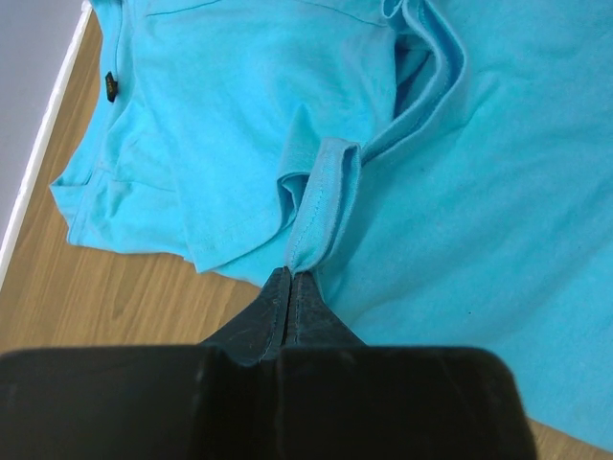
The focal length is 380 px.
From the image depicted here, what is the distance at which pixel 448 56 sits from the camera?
173mm

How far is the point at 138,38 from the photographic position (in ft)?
0.932

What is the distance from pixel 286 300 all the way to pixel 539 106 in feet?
0.497

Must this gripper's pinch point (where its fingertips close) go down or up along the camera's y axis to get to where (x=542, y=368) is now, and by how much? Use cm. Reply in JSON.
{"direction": "down", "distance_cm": 4.5}

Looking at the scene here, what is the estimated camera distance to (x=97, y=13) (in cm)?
30.4

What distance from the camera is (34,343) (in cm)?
32.4

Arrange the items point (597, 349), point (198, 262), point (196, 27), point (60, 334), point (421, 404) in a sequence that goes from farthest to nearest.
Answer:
point (60, 334) > point (196, 27) > point (198, 262) > point (597, 349) > point (421, 404)

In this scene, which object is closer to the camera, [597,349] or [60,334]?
[597,349]

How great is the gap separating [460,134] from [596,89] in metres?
0.060

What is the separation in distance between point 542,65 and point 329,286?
0.144 meters

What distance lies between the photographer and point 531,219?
0.171 m

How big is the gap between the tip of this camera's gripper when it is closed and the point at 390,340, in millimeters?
70

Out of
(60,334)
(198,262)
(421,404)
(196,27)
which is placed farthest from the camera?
(60,334)

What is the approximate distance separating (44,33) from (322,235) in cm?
32.8

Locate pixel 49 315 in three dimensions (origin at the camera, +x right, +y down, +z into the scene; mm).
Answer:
(-222, 69, 317)

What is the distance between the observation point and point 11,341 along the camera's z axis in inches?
13.24

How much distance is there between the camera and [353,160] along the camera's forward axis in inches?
5.87

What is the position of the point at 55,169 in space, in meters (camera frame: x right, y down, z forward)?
(-0.220, -0.057, 0.321)

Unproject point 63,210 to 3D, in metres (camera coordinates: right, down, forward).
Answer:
(-0.200, -0.020, 0.303)

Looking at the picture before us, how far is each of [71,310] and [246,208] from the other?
0.626 ft

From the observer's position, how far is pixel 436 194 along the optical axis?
180 millimetres

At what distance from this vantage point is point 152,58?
0.279 meters

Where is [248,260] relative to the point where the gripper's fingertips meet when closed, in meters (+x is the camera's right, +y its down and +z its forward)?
(-0.032, -0.001, 0.083)

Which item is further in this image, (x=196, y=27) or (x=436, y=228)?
(x=196, y=27)

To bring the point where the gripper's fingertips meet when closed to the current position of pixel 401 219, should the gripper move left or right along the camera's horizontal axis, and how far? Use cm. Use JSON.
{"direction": "right", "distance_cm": 5.1}
